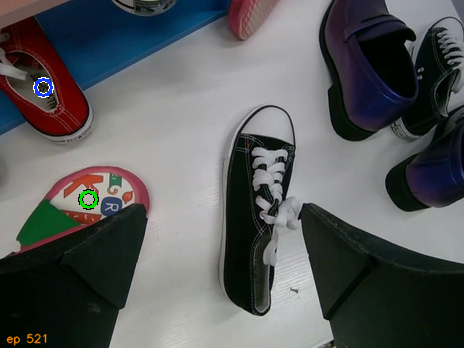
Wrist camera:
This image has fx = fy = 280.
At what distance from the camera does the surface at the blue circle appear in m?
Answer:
0.285
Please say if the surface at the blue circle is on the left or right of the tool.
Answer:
left
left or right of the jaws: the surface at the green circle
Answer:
left
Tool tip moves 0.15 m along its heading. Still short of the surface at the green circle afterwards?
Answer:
No.
